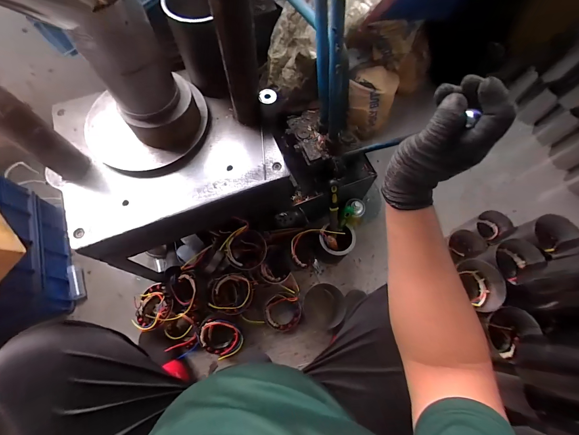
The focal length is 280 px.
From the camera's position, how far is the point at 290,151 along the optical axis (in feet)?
2.730

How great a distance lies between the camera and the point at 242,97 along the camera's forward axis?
590 millimetres

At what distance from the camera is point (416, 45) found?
115.8cm

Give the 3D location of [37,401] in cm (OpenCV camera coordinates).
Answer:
(-37.4, 27.4, 41.6)

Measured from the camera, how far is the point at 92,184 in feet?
1.977

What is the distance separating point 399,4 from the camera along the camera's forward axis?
0.939 meters

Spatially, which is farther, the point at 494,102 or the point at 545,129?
the point at 545,129

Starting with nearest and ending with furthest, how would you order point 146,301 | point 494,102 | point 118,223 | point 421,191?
point 494,102 < point 421,191 < point 118,223 < point 146,301

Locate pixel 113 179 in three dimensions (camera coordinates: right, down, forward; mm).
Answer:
(-382, -81, 609)

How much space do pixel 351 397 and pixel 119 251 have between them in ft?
2.147

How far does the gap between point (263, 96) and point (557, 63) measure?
113.7cm

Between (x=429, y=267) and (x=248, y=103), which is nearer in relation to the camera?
(x=429, y=267)

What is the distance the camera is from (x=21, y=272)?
0.775 m

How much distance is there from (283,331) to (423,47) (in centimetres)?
121.9

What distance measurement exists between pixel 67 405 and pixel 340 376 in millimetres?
439

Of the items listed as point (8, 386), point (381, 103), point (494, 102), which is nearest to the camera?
point (494, 102)

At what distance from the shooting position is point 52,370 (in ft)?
1.413

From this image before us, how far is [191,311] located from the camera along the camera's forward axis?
2.770 ft

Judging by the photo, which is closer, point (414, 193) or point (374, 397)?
point (414, 193)

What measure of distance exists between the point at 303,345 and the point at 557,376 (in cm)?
60.8

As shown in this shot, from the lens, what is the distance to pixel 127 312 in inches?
36.54

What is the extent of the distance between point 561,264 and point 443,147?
22.27 inches

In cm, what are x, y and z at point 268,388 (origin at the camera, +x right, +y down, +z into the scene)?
(-3.0, 24.5, 40.1)
